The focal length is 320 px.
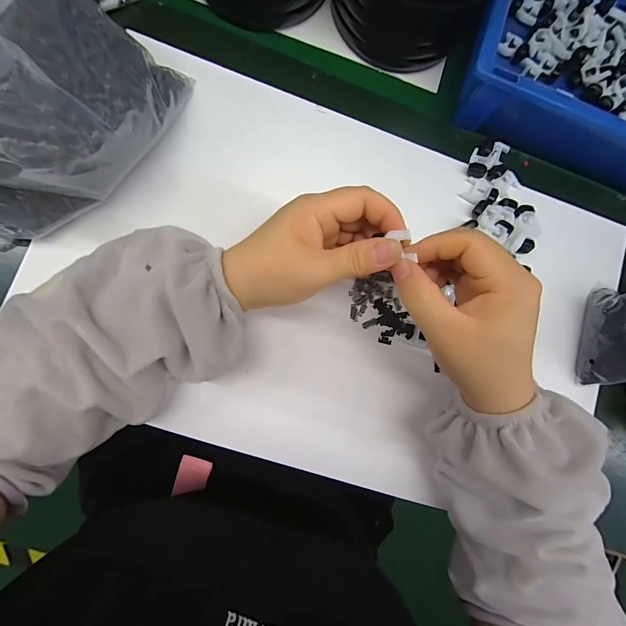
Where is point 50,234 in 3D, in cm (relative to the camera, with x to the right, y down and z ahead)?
(-20.4, -6.1, 24.7)

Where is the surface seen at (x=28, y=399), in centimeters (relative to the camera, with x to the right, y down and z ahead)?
(-15.8, 4.8, 17.7)

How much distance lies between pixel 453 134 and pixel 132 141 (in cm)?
28.2

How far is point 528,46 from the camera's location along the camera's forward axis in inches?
12.70

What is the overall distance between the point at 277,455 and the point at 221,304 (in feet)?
0.47

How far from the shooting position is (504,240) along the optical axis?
0.29 m

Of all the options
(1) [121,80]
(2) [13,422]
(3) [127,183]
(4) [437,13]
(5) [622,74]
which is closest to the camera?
(2) [13,422]

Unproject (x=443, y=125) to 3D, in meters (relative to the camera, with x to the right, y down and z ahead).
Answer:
(0.128, -0.183, 0.312)

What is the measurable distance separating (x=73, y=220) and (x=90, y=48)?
0.376 feet

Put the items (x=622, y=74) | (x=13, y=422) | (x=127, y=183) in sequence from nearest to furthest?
1. (x=13, y=422)
2. (x=127, y=183)
3. (x=622, y=74)

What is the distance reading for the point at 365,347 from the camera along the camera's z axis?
0.914 ft

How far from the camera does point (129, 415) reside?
0.21 m

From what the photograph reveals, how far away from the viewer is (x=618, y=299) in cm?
27.8

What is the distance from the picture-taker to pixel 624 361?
26.3 cm

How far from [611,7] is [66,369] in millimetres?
588

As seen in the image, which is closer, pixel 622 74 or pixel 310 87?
pixel 310 87

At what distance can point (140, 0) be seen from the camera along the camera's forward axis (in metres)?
0.28

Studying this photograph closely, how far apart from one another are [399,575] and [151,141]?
0.63 metres

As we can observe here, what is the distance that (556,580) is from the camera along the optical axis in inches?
8.05

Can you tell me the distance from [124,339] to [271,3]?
1.053 feet

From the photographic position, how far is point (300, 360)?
27.2 centimetres

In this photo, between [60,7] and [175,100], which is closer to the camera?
[60,7]

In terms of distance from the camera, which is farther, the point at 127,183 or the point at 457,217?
the point at 457,217
